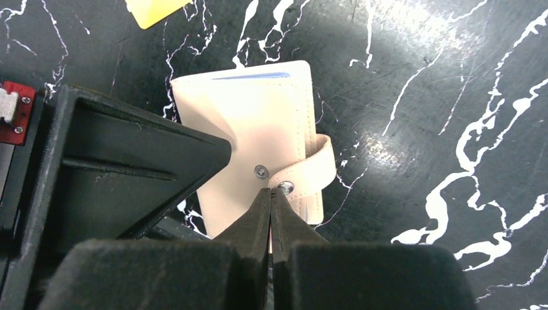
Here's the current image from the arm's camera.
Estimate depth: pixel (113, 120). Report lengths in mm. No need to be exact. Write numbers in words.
One hundred seven millimetres.
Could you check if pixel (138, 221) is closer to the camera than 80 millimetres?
No.
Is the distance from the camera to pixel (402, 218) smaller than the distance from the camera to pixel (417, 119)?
No.
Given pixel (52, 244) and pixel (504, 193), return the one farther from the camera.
Pixel (504, 193).
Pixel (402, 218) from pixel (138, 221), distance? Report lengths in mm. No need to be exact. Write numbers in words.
One hundred fifty-two millimetres.
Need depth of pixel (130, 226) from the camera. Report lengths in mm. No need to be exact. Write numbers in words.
One hundred fourteen millimetres.
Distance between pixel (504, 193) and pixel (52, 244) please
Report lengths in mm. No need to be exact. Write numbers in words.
Two hundred twenty millimetres.
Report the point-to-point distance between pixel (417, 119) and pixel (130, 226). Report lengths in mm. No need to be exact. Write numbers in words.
One hundred fifty-one millimetres.
